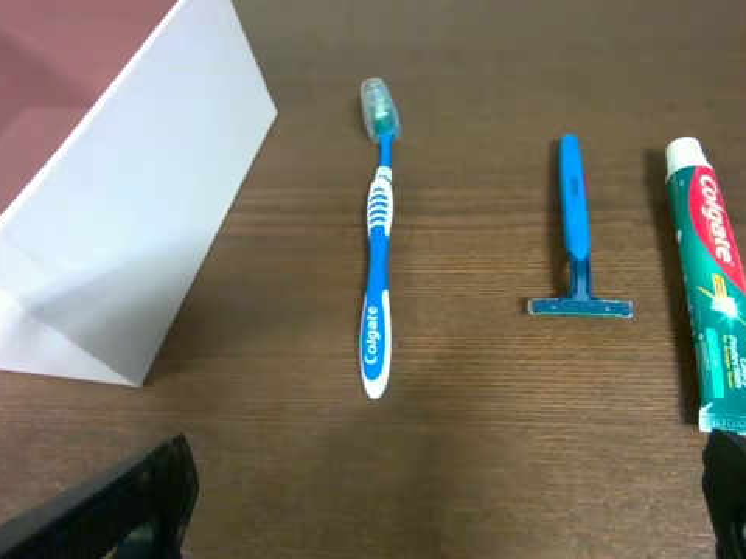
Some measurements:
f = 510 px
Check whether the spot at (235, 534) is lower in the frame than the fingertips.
Yes.
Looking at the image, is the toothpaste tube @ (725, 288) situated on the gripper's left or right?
Right.
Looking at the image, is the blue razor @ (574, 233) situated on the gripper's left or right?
Right.
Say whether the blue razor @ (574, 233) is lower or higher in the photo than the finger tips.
Higher.
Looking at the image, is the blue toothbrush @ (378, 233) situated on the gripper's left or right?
Left.
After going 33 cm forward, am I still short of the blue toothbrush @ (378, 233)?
No.
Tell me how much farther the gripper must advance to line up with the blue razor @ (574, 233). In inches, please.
5.7 in.
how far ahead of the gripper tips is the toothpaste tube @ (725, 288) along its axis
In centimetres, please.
11.5 cm.
